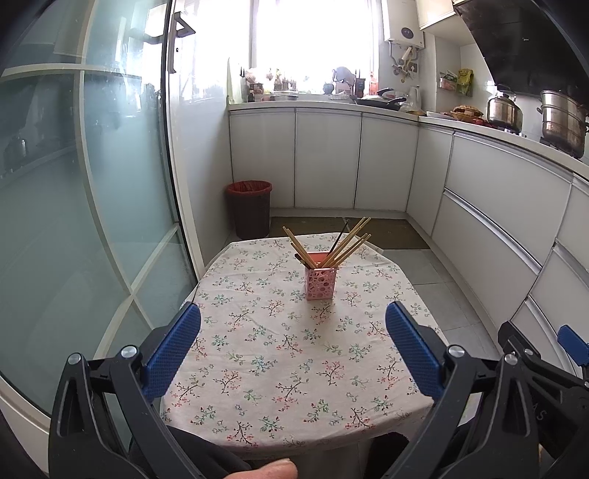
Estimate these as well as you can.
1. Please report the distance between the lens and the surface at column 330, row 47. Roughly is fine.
around 142 centimeters
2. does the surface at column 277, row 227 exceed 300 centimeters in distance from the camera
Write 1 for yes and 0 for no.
0
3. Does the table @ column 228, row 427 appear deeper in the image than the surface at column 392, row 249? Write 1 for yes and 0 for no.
0
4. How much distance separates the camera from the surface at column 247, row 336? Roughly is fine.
around 47 centimeters
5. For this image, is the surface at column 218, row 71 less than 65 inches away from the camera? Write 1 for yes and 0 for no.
1
